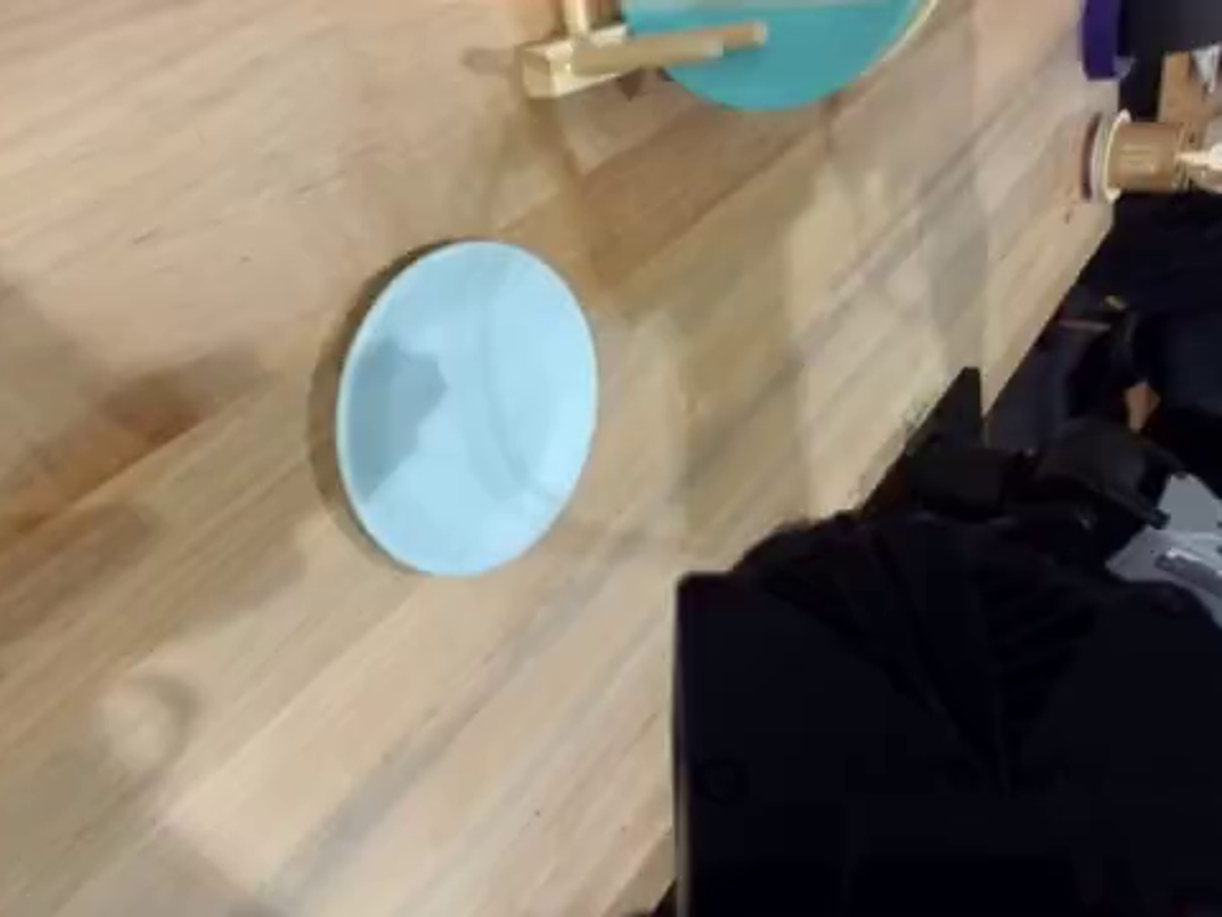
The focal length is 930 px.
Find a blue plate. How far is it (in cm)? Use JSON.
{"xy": [467, 403], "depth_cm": 31.7}
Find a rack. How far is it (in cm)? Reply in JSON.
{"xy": [609, 42], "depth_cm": 31.1}
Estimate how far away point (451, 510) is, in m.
0.318
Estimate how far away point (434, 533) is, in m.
0.313
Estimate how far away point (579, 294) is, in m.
0.357
